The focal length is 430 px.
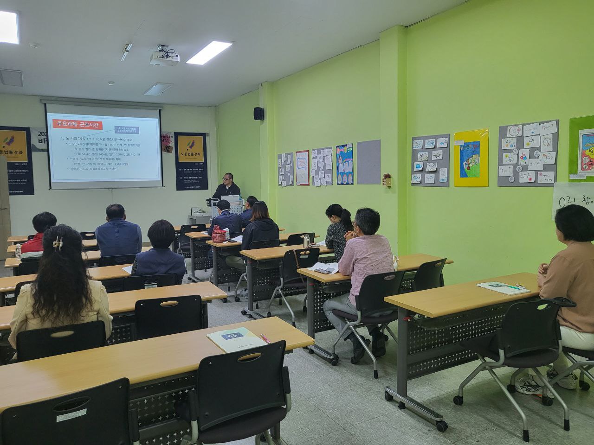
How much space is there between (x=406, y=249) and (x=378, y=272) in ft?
6.64

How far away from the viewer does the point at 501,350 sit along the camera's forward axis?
2383 millimetres

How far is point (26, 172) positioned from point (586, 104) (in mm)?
9232

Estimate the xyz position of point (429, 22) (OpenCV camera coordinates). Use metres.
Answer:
(1.45, -2.20, 4.68)

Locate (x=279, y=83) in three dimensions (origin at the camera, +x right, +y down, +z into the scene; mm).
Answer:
(-309, -2467, 7598)

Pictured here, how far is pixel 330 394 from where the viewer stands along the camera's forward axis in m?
2.94

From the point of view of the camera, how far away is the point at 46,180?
872cm

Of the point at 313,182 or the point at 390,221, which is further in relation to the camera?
the point at 313,182

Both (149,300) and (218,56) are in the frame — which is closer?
(149,300)

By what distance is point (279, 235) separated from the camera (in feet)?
18.7

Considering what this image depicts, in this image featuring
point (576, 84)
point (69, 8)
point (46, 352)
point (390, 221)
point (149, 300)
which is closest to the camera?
point (46, 352)

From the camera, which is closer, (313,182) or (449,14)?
(449,14)

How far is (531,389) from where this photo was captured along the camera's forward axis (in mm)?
2893

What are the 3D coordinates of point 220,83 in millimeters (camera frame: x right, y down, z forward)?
(-1367, -2496, 7664)

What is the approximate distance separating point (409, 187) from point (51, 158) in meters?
7.09

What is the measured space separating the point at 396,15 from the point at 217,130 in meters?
6.32

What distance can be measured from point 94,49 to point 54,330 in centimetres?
478

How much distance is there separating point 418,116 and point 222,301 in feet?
10.4

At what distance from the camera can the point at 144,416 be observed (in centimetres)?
202

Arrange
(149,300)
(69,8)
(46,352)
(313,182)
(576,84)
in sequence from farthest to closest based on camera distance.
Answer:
(313,182) → (69,8) → (576,84) → (149,300) → (46,352)

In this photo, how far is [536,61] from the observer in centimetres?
369

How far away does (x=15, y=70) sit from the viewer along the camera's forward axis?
6457mm

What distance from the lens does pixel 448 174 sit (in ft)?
14.9
